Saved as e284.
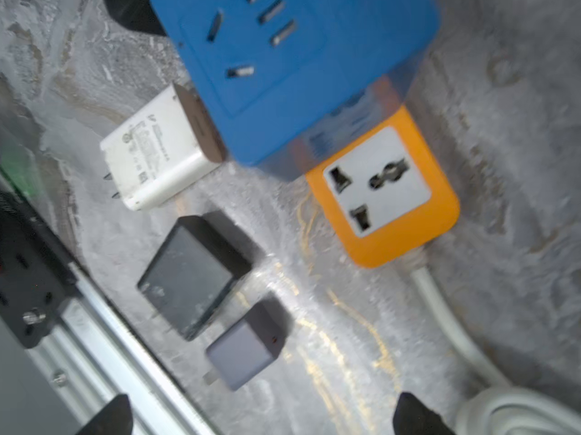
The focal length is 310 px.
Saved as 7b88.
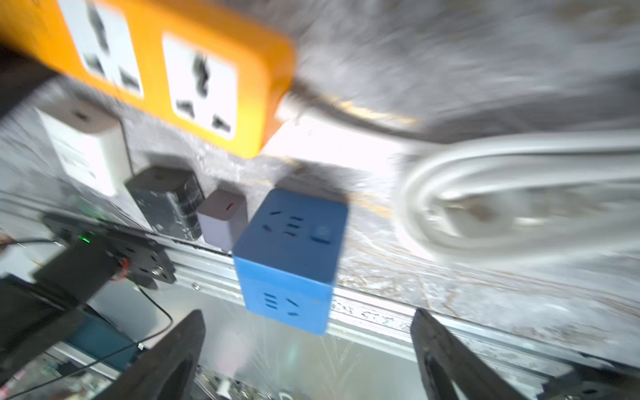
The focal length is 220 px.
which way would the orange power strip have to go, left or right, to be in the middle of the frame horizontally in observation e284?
left
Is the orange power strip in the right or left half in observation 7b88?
left
